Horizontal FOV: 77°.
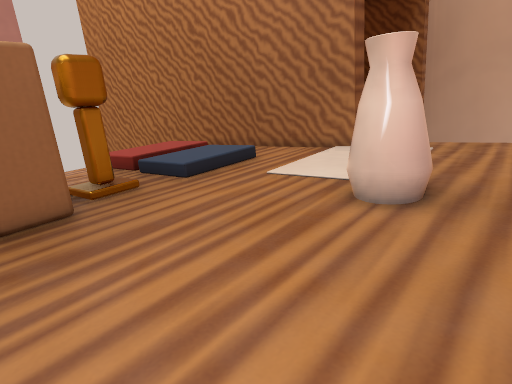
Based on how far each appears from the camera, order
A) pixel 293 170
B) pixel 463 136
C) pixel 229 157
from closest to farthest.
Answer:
1. pixel 293 170
2. pixel 229 157
3. pixel 463 136

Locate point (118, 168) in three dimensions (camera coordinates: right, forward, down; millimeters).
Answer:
(-334, 779, -57)

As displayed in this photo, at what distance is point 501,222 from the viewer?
0.300 meters

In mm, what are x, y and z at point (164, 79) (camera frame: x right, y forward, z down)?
(-328, 1148, -403)

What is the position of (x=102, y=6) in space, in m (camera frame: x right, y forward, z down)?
(-0.604, 1.260, -0.729)

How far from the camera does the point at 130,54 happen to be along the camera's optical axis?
4.038 ft

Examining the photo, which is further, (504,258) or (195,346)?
(504,258)

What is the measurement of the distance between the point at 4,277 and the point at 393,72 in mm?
428

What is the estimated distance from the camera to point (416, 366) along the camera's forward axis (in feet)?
0.503

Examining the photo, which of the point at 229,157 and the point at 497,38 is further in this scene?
the point at 497,38

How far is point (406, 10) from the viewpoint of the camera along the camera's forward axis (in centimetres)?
120.9

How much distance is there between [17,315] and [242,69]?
2.754 feet

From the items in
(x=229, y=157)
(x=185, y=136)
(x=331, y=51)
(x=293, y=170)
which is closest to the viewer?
(x=293, y=170)

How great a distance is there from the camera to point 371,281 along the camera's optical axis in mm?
225

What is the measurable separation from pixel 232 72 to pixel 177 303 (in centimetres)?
84.9

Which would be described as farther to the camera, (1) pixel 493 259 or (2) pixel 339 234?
(2) pixel 339 234

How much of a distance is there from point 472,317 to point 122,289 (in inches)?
9.17

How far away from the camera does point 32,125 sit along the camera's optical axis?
1.278 feet

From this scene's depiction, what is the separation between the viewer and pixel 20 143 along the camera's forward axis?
382 mm

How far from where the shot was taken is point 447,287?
0.692ft

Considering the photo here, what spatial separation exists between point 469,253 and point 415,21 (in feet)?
4.098

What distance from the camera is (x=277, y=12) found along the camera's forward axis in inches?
32.01

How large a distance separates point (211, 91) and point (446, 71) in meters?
0.999
